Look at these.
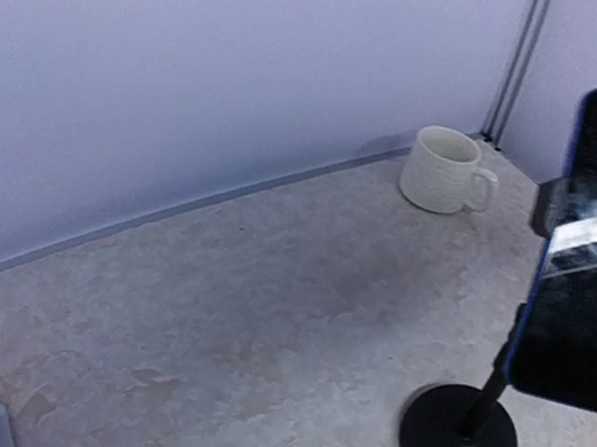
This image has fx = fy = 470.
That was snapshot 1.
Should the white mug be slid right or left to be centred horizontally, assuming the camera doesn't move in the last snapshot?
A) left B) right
A

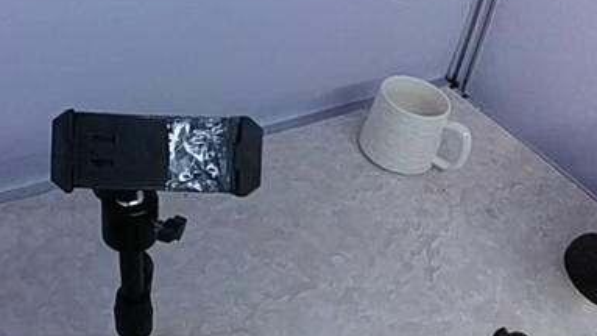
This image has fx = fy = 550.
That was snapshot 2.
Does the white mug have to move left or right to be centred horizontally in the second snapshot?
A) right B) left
B

